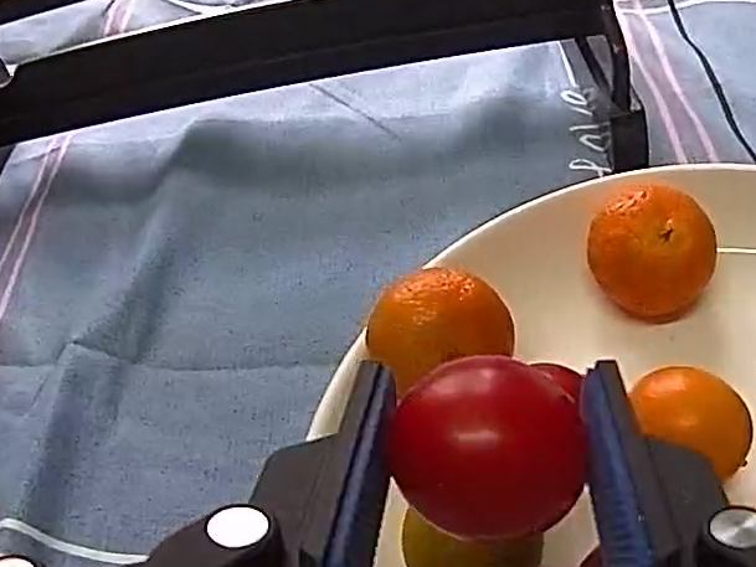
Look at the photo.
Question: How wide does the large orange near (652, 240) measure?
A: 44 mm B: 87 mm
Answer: A

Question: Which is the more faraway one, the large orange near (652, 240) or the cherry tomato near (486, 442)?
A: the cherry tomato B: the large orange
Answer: B

